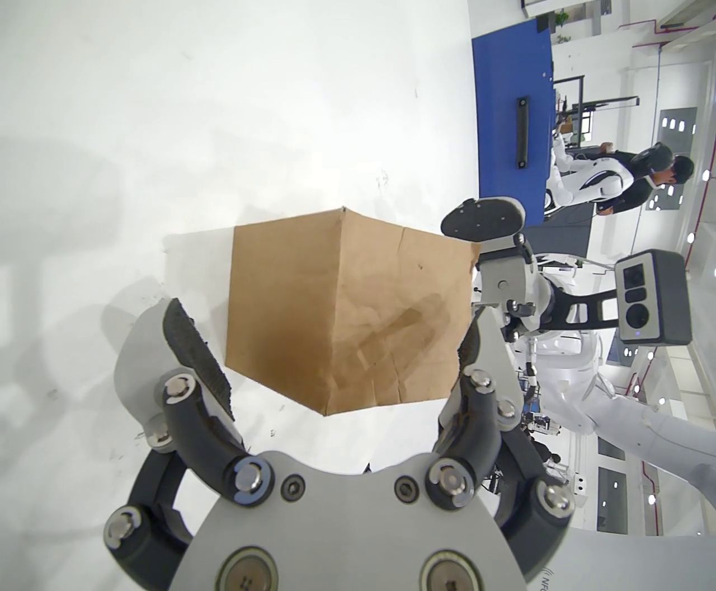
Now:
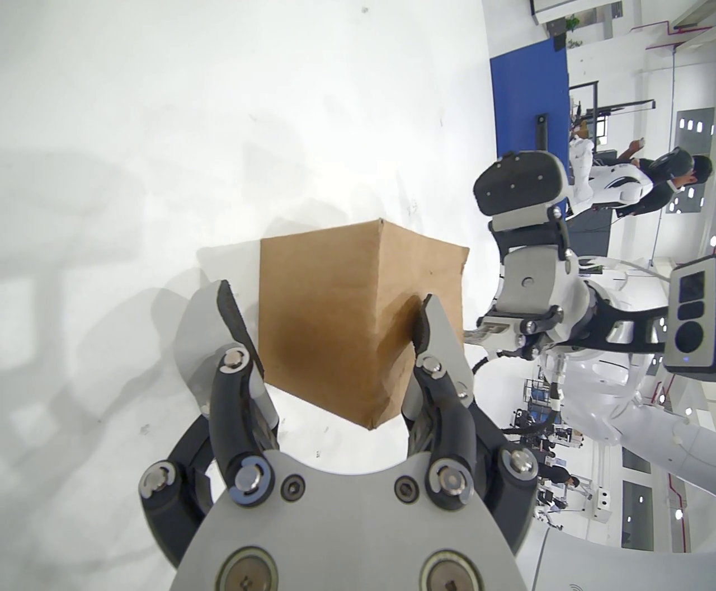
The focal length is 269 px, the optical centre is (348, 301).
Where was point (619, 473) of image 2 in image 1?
[595, 460]
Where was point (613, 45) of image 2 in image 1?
[601, 41]
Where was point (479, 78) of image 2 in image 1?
[461, 58]
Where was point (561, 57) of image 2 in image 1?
[545, 42]
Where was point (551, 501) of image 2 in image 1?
hidden
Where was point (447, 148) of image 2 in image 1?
[423, 123]
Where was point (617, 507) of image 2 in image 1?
[592, 492]
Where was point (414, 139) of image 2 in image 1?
[386, 108]
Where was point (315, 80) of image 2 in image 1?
[267, 26]
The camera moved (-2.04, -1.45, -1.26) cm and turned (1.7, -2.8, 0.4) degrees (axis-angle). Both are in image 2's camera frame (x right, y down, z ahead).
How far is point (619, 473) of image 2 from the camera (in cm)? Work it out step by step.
Match in image 1: (595, 460)
Lens distortion: too large to triangulate
Depth ≈ 453.0 cm
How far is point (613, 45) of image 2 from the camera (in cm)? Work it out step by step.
Match in image 1: (601, 41)
Lens distortion: too large to triangulate
Depth ≈ 402.3 cm
